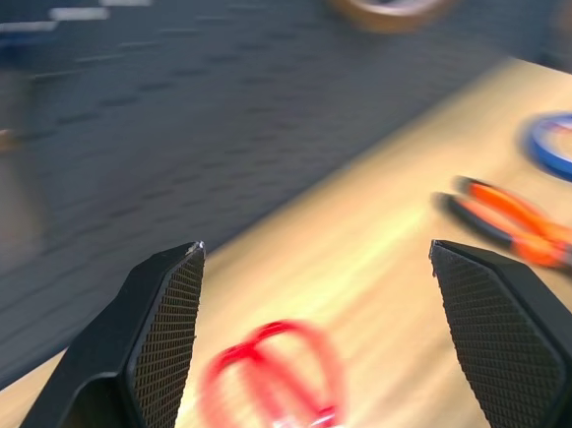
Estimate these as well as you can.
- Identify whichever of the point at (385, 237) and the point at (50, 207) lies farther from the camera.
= point at (385, 237)
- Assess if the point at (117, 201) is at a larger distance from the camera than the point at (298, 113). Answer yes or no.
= No
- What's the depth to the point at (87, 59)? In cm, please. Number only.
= 19.1
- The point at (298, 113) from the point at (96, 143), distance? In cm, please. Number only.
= 15.4
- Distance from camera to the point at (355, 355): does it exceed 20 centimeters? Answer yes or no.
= Yes
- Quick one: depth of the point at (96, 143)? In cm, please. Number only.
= 21.9
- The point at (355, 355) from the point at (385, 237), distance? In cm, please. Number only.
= 10.9
